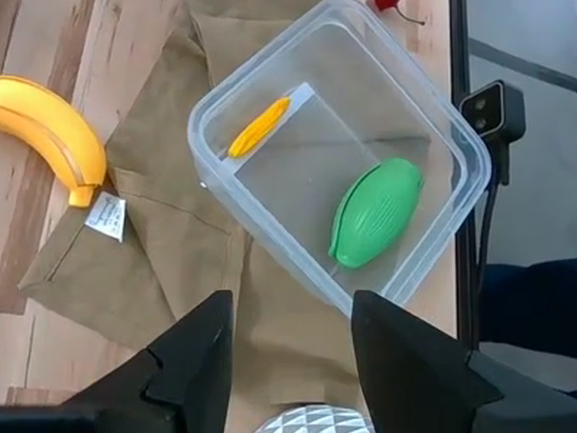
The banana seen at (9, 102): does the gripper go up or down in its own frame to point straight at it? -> Up
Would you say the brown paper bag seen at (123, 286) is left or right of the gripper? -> Left
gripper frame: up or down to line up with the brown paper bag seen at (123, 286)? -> Down
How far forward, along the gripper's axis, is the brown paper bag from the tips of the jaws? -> ~165 mm
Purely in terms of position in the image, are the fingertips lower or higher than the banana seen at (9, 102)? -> Lower
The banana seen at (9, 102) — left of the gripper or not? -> Yes
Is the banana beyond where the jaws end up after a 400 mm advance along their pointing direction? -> No
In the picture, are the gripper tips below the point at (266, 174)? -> Yes
